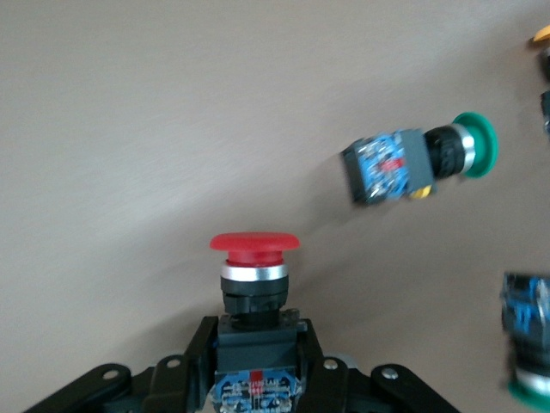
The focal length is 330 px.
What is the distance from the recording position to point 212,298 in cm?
19.1

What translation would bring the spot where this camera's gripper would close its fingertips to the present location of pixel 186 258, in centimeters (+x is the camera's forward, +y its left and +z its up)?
(2.4, 4.2, 3.5)

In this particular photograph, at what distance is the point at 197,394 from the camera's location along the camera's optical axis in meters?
0.122

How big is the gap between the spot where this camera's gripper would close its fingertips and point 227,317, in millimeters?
25

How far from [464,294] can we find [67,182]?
9.79 inches

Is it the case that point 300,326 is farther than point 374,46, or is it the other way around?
point 374,46

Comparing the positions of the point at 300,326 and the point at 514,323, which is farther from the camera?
the point at 514,323

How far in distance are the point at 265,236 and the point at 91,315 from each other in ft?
0.369

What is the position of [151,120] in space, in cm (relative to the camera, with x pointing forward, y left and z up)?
(18.5, 7.0, 5.0)

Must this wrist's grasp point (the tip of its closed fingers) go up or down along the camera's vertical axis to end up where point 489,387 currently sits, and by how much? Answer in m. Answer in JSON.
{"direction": "down", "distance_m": 0.055}

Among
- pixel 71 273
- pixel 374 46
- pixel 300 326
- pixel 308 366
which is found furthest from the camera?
pixel 374 46

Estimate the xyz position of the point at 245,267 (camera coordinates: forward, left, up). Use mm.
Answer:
(136, 13, -23)

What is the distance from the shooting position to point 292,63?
0.197 meters

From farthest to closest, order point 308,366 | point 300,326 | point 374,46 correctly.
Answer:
point 374,46 > point 300,326 > point 308,366

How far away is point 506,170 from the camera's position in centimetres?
22.0

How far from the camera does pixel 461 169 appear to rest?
0.187 meters

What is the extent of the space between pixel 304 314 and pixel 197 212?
0.285 feet

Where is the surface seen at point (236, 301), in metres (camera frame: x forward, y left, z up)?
(0.136, 0.017, -0.037)

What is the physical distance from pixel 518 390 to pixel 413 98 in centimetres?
19.6

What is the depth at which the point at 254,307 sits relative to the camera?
135 mm

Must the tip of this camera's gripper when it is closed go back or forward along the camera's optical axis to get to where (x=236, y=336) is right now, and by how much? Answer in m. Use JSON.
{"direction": "back", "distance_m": 0.033}

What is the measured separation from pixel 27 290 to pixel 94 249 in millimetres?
39

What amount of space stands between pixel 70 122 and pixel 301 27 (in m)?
0.142

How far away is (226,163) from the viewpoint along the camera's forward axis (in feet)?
0.629

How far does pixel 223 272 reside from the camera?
0.141 metres

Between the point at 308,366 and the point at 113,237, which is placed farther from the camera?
the point at 113,237

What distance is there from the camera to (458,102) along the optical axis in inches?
8.41
